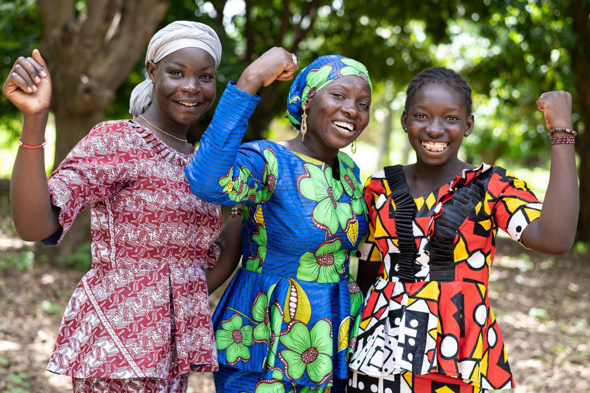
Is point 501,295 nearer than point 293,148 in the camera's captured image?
No

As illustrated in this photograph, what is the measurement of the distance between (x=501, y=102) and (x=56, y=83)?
8205 millimetres

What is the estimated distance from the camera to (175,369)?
2.46 metres

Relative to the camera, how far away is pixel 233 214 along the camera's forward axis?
2.89 meters

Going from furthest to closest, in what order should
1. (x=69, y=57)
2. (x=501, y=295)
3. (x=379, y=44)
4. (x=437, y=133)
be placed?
(x=379, y=44), (x=501, y=295), (x=69, y=57), (x=437, y=133)

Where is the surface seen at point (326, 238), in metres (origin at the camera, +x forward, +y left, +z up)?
(2.59, -0.12, -0.16)

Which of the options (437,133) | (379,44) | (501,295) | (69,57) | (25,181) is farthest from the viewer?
(379,44)

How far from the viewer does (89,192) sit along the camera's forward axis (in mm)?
2247

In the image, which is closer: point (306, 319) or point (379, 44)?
point (306, 319)

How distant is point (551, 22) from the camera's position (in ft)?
31.8

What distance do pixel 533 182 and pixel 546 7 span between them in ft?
63.2

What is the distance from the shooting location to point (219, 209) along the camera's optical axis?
2.60 m

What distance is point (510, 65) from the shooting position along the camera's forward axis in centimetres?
1001

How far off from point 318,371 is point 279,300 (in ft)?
1.00

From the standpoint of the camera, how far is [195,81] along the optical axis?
2.48m

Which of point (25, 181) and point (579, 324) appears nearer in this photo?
point (25, 181)

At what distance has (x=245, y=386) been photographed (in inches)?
103

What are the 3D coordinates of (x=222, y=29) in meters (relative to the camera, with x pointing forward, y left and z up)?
(9.21, 1.00, 2.31)

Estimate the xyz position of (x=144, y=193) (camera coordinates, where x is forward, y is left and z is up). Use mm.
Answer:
(2376, 540, 10)

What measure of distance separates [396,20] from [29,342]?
7.44 m

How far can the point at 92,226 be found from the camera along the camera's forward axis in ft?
7.85

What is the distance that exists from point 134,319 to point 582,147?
34.0 ft

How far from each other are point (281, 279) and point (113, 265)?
2.11 feet
